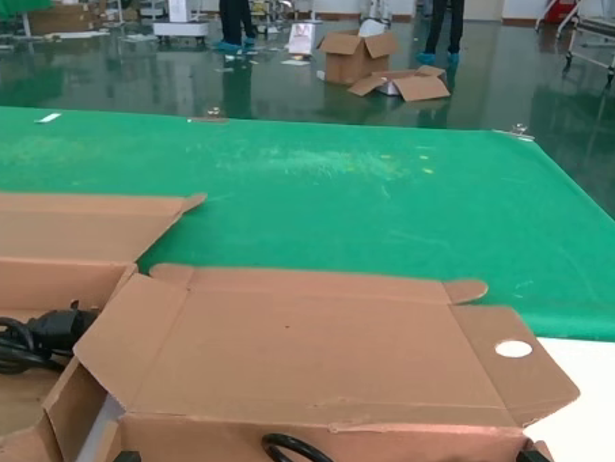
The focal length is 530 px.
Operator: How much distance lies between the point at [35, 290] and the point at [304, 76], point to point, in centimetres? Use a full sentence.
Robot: The actual distance between the point at [35, 290] and the point at [304, 76] is close to 403.8 cm.
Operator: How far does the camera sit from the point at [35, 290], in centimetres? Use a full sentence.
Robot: Looking through the camera, the point at [35, 290] is about 46.5 cm away.
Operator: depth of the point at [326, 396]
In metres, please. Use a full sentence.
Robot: From the lens, the point at [326, 396] is about 0.332 m away.
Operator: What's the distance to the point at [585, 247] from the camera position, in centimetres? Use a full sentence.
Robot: The depth of the point at [585, 247] is 56.7 cm.
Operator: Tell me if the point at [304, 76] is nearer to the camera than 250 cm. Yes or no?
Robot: No
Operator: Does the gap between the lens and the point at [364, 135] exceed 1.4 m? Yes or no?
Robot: No
